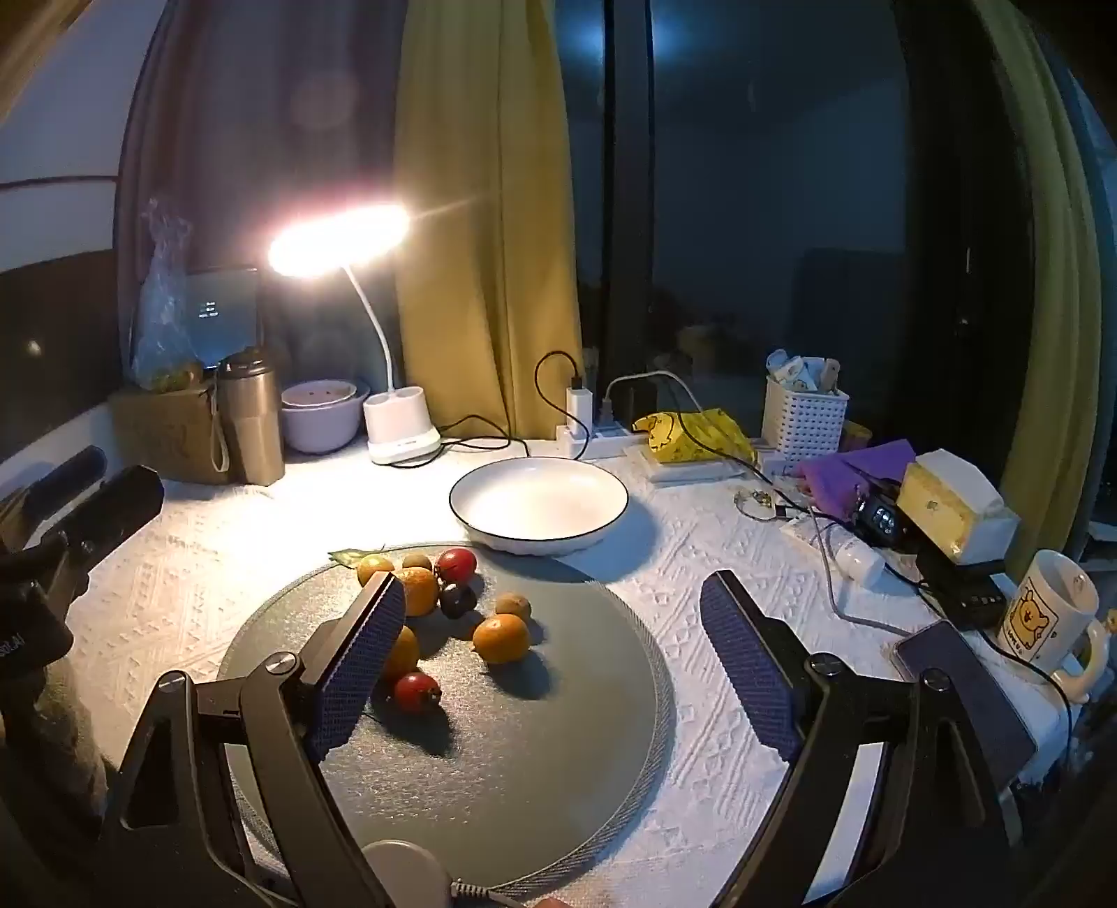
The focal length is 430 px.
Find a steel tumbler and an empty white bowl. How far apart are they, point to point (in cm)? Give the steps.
Steel tumbler: at (252, 418), depth ≈ 42.1 cm
Empty white bowl: at (537, 503), depth ≈ 45.3 cm
Offset across the image ≈ 35.6 cm
Depth offset = 45.3 - 42.1 = 3.2 cm
Total distance = sqrt(offset across the image^2 + depth offset^2) = sqrt(35.6^2 + 3.2^2) = 35.7 cm
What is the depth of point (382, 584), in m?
0.100
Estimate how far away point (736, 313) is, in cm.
64.1
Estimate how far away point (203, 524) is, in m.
0.367
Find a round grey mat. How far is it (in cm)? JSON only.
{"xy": [530, 753], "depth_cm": 19.6}
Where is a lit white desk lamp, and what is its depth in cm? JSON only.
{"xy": [401, 426], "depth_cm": 57.5}
